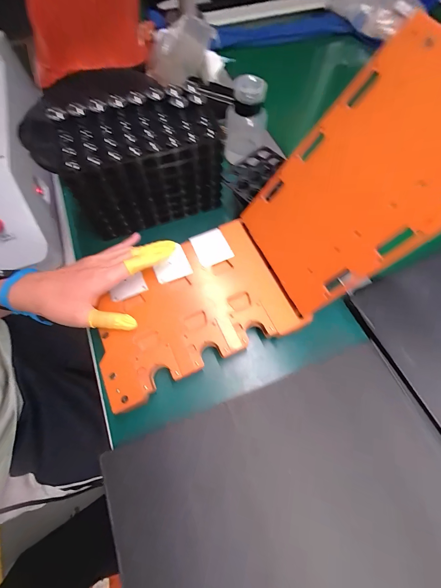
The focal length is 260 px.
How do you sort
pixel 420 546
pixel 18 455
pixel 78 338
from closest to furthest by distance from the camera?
1. pixel 420 546
2. pixel 18 455
3. pixel 78 338

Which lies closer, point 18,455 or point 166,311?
point 166,311

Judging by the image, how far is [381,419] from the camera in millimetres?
296

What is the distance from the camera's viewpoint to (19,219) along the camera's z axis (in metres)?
0.51

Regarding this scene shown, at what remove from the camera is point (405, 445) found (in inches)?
11.22

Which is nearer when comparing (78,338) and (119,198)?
(119,198)

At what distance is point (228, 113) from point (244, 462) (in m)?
0.51

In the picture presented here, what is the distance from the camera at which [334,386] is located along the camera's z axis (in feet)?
1.03

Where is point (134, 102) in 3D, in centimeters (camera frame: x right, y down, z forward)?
(-10.5, -23.5, 31.2)

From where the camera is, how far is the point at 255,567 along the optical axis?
0.26 m

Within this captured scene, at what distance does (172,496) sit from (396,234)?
0.35 meters

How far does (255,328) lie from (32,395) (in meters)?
0.41

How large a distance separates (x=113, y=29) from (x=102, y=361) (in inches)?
23.80

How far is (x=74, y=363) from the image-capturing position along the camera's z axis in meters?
0.49

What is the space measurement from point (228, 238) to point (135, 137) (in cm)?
16.4

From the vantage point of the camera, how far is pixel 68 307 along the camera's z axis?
28.7 centimetres

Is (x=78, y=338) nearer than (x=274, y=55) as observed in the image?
Yes

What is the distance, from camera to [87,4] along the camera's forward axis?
0.45 metres

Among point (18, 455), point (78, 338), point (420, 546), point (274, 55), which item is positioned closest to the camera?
point (420, 546)

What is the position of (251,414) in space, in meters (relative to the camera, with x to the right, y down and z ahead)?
(0.037, 0.146, 0.308)

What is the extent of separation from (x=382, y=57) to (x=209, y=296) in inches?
11.09

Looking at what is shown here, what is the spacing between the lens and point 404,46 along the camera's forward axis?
21.3 centimetres

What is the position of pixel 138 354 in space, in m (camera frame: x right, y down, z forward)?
(-0.094, 0.070, 0.292)
